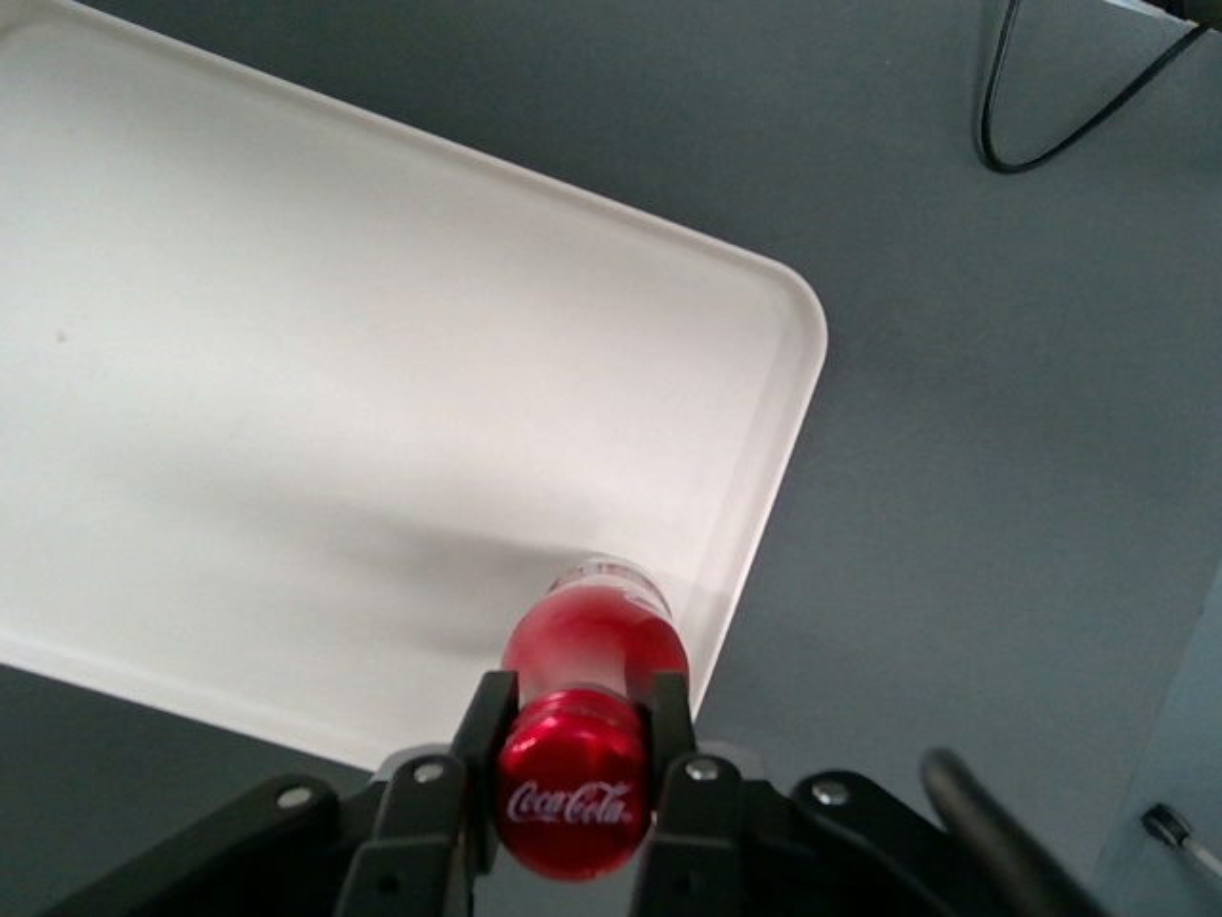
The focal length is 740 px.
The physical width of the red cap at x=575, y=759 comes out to 25 millimeters.
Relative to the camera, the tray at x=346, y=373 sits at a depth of 310 millimeters.
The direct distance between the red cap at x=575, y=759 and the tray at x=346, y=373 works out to 233 millimeters.
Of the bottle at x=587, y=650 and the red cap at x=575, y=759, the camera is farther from the bottle.
